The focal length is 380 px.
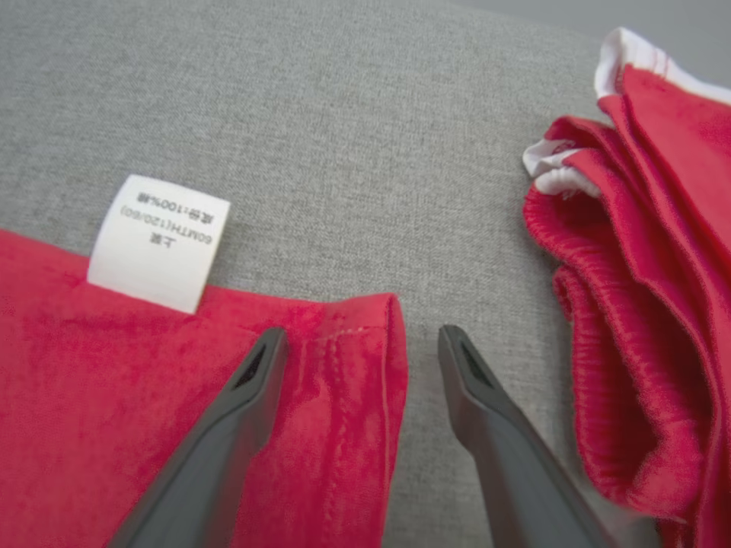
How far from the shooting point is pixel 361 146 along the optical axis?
5.50 inches

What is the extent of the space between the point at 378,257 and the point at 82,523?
0.100m

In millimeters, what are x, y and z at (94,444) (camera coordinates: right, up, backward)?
(-64, -40, -84)

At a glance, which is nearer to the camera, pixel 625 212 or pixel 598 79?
pixel 625 212

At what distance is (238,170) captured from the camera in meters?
0.127

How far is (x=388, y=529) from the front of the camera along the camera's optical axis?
0.086 meters

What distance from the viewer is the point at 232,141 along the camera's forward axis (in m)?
0.132

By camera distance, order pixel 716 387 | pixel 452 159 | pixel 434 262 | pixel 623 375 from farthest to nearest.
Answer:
1. pixel 452 159
2. pixel 434 262
3. pixel 623 375
4. pixel 716 387

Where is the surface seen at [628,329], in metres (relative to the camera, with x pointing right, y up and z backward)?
(0.062, -0.013, -0.088)

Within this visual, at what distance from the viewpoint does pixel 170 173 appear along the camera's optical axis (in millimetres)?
122

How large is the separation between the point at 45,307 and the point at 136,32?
0.406 feet

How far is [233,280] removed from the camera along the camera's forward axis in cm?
10.8

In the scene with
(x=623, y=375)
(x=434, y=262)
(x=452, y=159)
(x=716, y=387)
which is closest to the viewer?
(x=716, y=387)

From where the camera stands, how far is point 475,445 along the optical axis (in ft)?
0.246

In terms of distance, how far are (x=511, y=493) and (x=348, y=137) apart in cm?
12.2

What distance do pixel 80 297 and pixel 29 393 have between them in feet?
0.086

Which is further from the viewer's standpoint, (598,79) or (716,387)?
(598,79)

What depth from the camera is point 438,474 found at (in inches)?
3.65

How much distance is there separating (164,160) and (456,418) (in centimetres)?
11.8

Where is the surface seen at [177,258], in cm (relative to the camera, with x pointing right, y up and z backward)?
(-4.7, 0.4, -9.3)

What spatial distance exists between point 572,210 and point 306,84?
0.355ft

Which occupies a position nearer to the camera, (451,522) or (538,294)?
(451,522)

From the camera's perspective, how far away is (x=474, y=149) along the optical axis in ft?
0.483
